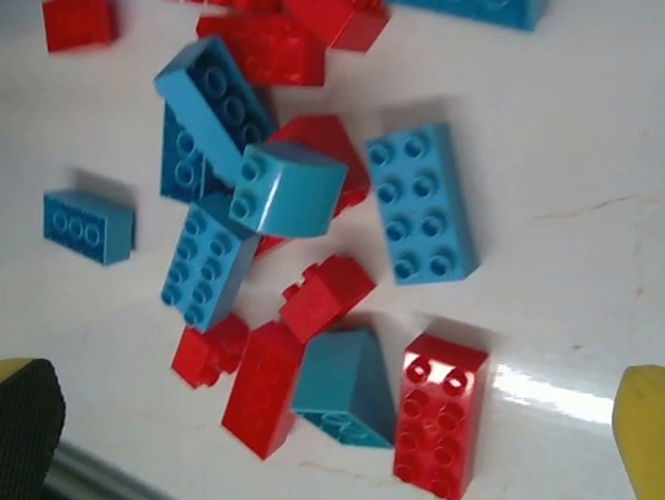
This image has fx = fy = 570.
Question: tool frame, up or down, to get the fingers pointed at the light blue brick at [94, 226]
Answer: Down.

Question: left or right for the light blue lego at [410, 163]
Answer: Right.

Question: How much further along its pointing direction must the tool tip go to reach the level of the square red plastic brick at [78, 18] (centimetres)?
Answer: 26.4 centimetres.

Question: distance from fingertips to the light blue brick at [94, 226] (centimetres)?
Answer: 28.6 centimetres.

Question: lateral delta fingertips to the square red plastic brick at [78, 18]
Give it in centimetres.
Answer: Left: 14.8 centimetres.

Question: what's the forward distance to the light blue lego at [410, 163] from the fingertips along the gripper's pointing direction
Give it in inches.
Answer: 5.5 inches.

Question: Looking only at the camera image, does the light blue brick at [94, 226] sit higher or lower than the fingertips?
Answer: Higher.

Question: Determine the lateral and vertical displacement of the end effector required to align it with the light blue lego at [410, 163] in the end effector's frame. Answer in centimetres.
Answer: Right: 3.1 centimetres, down: 2.3 centimetres.

